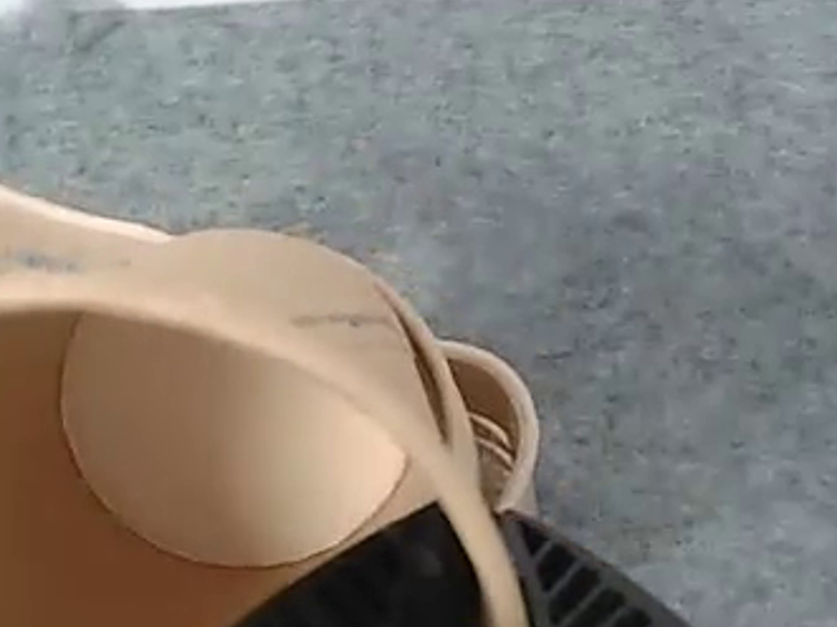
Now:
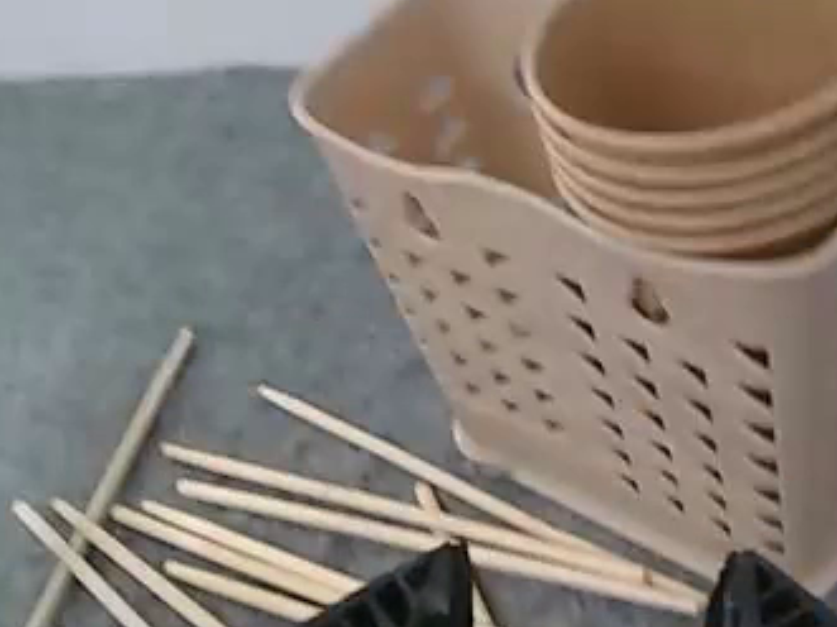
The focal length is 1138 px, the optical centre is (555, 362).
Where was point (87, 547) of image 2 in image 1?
out of view
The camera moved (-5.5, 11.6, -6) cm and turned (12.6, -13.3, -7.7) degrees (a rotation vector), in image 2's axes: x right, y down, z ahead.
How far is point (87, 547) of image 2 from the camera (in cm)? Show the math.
Same point in image 1: out of view, so can't triangulate
Estimated depth ~ 42.0 cm
